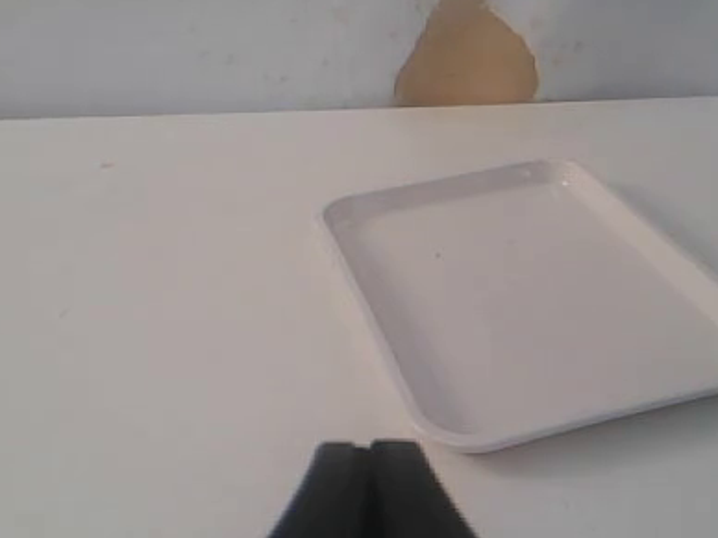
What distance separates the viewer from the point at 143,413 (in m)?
0.430

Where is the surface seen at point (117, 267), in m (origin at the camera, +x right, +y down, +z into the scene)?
(-0.145, -0.001, 0.546)

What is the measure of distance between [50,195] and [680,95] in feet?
1.625

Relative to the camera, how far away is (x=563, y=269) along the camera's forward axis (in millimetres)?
518

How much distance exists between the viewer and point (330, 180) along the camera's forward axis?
0.636 metres

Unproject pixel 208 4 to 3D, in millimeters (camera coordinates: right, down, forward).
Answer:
(-116, -204, 698)

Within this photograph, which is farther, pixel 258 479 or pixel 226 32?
pixel 226 32

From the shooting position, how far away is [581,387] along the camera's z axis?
430mm

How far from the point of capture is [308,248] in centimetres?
55.4

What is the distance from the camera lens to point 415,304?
496 mm

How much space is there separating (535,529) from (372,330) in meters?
0.131

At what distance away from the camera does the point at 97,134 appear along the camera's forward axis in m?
0.725

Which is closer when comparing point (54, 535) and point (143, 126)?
point (54, 535)

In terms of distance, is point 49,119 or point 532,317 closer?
point 532,317

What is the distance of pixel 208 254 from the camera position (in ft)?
1.816

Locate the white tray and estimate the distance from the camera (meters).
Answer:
(559, 293), 0.498 meters

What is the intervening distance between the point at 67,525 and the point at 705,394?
27.8 centimetres

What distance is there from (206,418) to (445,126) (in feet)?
1.196
